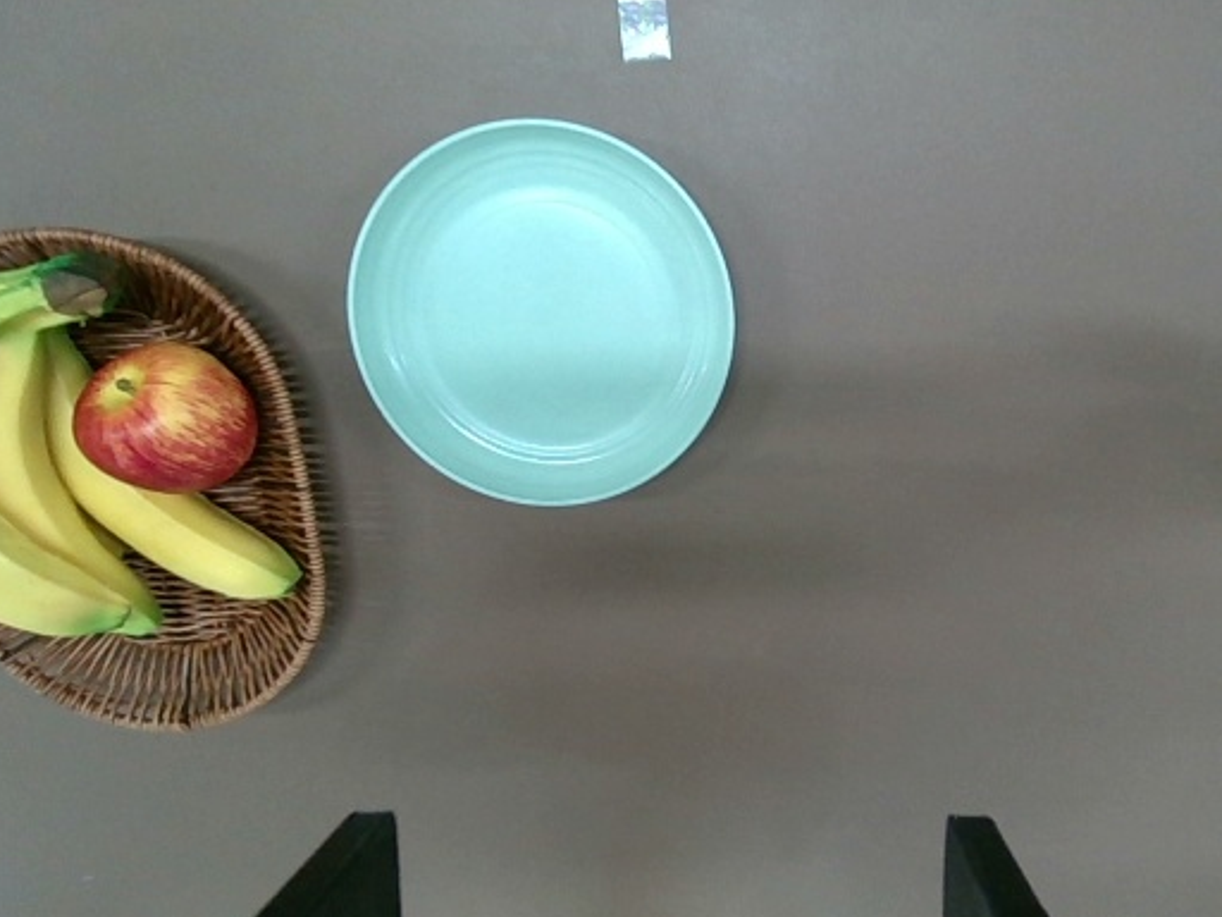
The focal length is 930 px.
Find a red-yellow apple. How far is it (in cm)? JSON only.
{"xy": [165, 416], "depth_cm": 43.6}
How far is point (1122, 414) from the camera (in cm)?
52.1
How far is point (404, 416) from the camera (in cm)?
49.5
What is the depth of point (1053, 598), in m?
0.554
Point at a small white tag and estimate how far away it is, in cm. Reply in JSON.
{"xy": [647, 27], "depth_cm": 45.7}
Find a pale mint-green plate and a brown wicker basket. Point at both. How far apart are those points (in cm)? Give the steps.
Pale mint-green plate: at (545, 309), depth ≈ 49.5 cm
Brown wicker basket: at (266, 619), depth ≈ 53.9 cm
Gap in the image plane ≈ 24.5 cm
Depth gap = 53.9 - 49.5 = 4.4 cm
Straight-line distance = √(gap in the image plane² + depth gap²) = √(24.5² + 4.4²) = 24.9 cm
